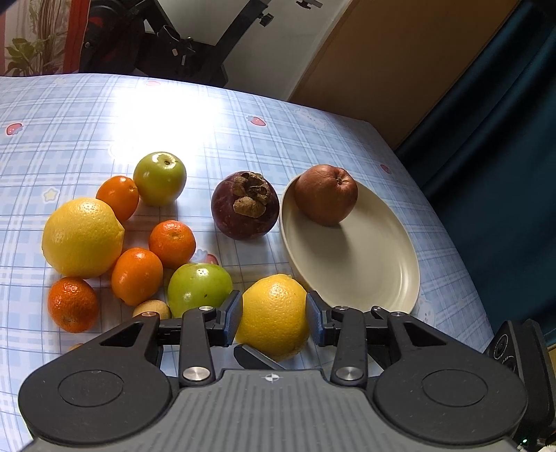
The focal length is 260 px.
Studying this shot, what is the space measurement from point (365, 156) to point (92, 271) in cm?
46.1

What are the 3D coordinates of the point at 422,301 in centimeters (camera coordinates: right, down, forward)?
(20.2, 8.9, 30.3)

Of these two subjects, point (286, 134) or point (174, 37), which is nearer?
point (286, 134)

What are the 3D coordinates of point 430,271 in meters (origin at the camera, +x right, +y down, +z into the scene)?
(0.244, 0.054, 0.350)

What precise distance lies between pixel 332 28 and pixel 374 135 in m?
0.277

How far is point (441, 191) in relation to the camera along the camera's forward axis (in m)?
0.559

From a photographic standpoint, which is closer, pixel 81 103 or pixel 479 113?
pixel 81 103

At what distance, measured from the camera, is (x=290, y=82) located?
44.15 inches

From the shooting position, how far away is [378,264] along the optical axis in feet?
0.959

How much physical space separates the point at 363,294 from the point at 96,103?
401 millimetres

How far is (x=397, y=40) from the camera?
1.338 ft

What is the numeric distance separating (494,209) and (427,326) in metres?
0.519

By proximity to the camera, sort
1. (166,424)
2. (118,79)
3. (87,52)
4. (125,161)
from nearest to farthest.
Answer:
(166,424) < (125,161) < (118,79) < (87,52)

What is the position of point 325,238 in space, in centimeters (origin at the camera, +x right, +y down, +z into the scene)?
(5.7, 0.3, 27.7)

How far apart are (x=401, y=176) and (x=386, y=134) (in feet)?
0.635

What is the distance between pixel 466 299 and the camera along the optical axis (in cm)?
36.2

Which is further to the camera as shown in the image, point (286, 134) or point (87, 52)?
point (87, 52)

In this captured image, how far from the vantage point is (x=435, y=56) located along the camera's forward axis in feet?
1.338

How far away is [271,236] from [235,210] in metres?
0.068

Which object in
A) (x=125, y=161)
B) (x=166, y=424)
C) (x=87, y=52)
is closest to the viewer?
(x=166, y=424)

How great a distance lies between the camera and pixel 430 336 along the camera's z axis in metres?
0.074

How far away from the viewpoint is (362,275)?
27.2 cm

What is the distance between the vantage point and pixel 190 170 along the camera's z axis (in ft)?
0.841
